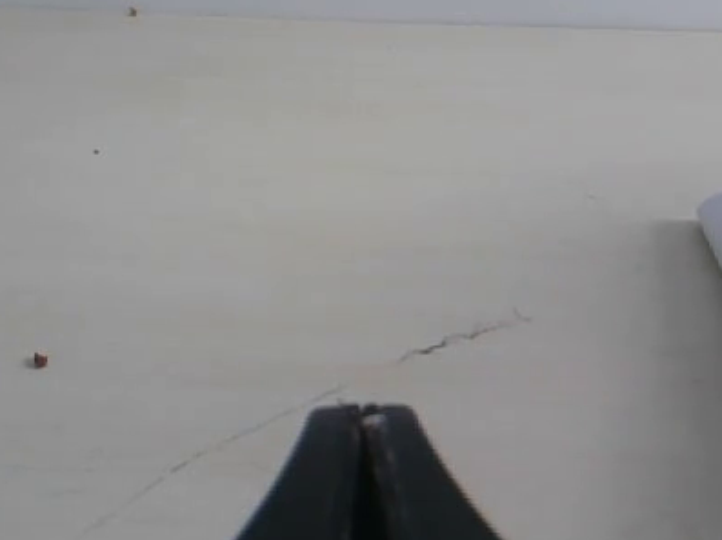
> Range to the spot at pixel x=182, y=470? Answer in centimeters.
32.9 cm.
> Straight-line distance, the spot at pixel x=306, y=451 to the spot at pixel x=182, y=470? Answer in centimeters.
24.1 cm.
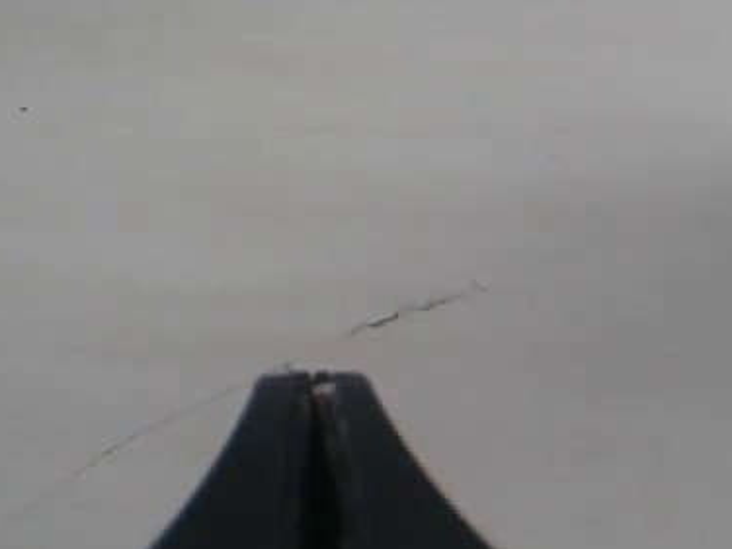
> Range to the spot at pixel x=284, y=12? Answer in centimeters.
59.5 cm.
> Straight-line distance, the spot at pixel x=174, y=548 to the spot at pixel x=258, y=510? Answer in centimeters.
0.9 cm.
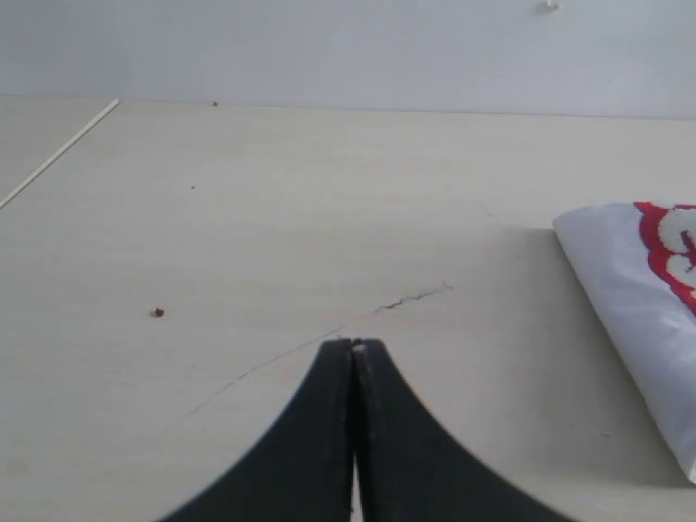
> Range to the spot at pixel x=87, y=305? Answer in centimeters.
37.8 cm.
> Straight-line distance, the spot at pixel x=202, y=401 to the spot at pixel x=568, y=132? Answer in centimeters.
50.0 cm.
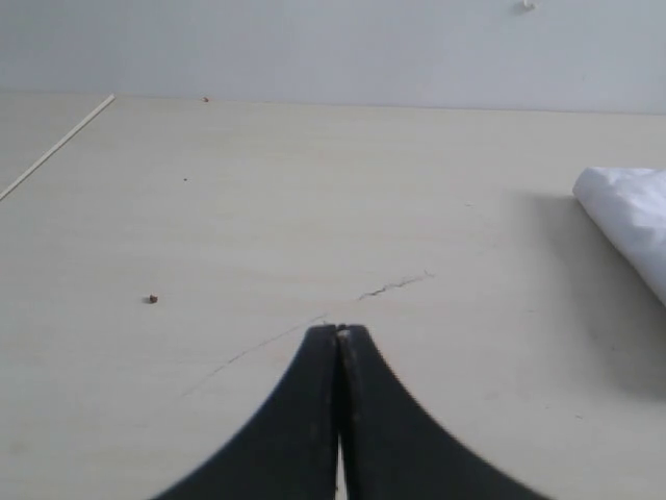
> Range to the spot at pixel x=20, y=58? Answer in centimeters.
65.6 cm.
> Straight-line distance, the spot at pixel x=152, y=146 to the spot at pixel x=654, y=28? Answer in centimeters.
57.7 cm.
